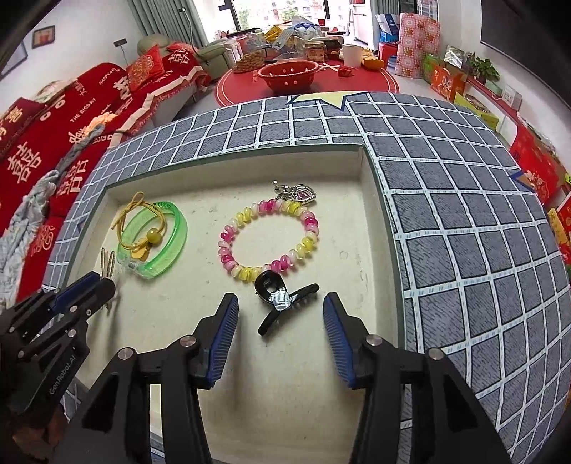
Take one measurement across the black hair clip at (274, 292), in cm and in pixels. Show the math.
Physical size ≈ 2.5 cm
Opposite edges: (260, 274), (288, 309)
Apparent size = √((288 − 260)² + (309 − 274)²) = 45 px
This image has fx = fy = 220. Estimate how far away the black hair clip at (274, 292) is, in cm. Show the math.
Distance from the camera = focal length × physical size / apparent size = 220 × 2.5 / 45 = 12.2 cm
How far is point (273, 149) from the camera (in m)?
0.16
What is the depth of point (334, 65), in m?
0.64
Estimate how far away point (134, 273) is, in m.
0.17
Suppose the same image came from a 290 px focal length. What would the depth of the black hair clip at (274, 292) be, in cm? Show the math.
Distance from the camera = focal length × physical size / apparent size = 290 × 2.5 / 45 = 16.1 cm
